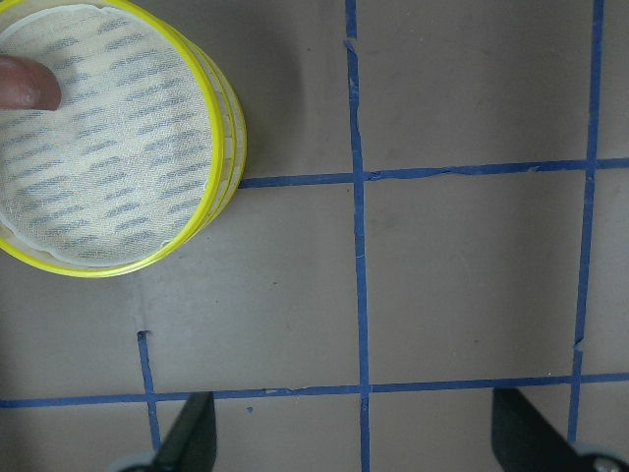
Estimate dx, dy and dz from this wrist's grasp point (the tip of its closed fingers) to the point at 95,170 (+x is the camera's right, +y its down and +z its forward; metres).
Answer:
(-0.199, -0.113, 0.227)

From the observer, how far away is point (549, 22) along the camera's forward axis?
0.438m

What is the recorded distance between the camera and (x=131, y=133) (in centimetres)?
38.1

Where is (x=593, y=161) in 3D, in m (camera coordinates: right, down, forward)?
(0.281, -0.076, 0.464)

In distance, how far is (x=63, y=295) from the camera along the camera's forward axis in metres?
0.503

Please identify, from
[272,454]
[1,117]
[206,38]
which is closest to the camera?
[1,117]

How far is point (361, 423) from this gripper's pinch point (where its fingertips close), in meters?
0.400

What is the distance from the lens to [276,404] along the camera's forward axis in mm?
523

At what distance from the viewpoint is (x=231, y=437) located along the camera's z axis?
20.96 inches

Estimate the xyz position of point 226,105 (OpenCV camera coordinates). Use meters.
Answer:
(-0.075, -0.109, 0.382)

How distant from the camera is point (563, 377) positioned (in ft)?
1.674

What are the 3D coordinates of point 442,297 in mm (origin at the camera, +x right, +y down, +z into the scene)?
(136, 66, 495)

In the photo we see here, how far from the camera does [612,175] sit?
0.466 meters

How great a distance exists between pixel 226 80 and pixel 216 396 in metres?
0.345

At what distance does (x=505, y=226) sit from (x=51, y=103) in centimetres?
43.6

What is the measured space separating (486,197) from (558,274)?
11.7 centimetres

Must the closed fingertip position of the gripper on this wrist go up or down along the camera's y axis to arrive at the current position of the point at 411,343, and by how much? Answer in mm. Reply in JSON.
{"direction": "down", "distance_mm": 61}

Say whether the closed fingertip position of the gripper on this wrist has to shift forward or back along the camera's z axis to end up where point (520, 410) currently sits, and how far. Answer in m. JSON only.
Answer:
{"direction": "back", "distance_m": 0.032}

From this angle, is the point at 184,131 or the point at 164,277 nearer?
the point at 184,131

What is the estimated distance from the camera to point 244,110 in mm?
459

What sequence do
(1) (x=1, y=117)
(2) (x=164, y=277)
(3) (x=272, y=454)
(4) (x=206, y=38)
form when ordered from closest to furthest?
(1) (x=1, y=117)
(4) (x=206, y=38)
(2) (x=164, y=277)
(3) (x=272, y=454)

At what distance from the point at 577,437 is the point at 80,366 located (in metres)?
0.576

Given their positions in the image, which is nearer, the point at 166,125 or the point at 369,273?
the point at 166,125

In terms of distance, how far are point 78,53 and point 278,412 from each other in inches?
16.21

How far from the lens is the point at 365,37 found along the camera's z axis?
0.444 metres

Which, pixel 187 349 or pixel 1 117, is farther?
pixel 187 349

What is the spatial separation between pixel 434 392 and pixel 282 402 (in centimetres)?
17.3
